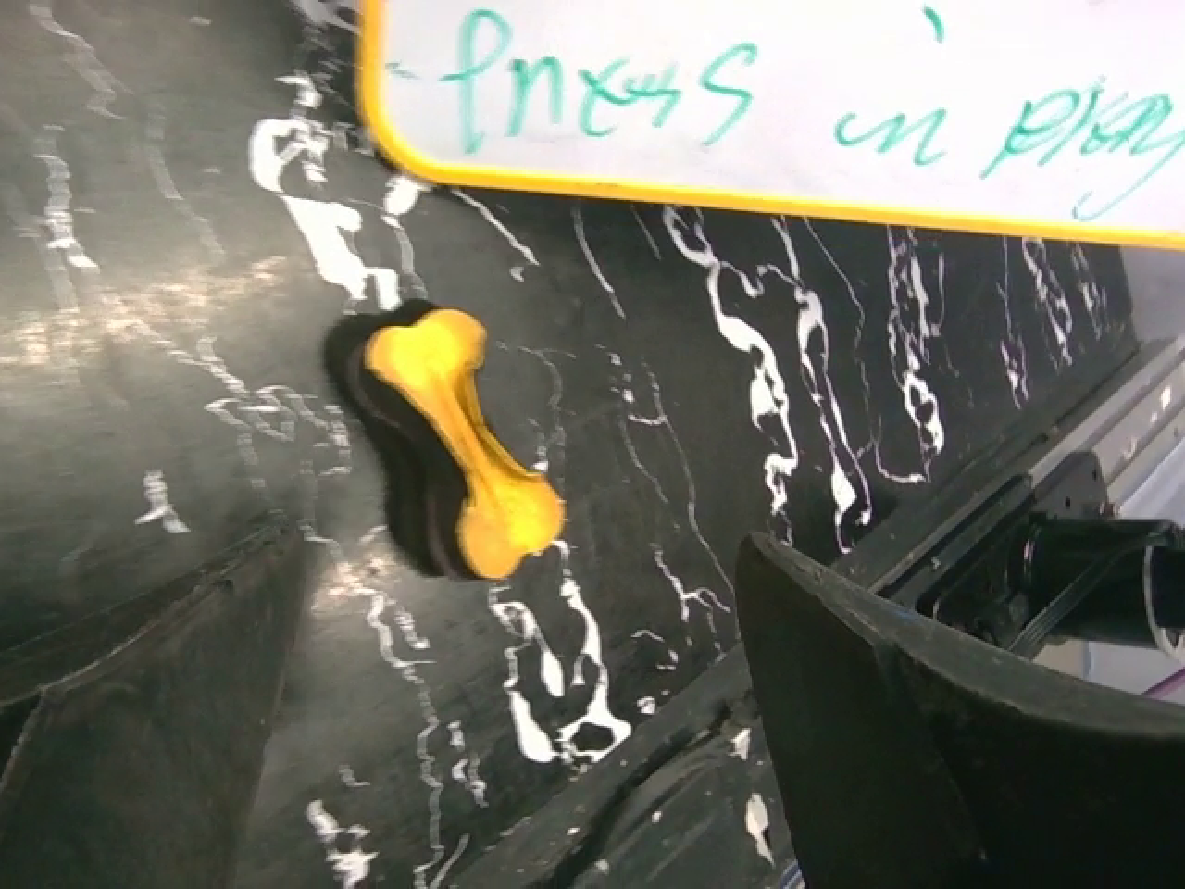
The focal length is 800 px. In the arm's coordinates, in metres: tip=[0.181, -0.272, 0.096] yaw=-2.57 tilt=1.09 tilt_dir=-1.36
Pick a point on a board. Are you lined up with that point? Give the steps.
Board: at (1110, 121)
Going straight down, the gripper lands at: (345, 542)
Gap right in the picture ≈ 0.204 m
Gap up in the picture ≈ 0.131 m
Picture right, in the arm's axes = (cos(yaw), sin(yaw)) = (cos(-2.57), sin(-2.57)) = (-0.841, -0.541)
Picture up, in the arm's axes = (-sin(yaw), cos(yaw)) = (0.541, -0.841)
Move = gap right × picture right + gap up × picture up = 0.204 × (-0.841, -0.541) + 0.131 × (0.541, -0.841) = (-0.101, -0.221) m
Goal = tip + move = (0.181, -0.272) + (-0.101, -0.221) = (0.080, -0.493) m
Distance to move = √((-0.101)² + (-0.221)²) = 0.243 m
Lined up (within 0.02 m)? 0.243 ≥ 0.02, so no
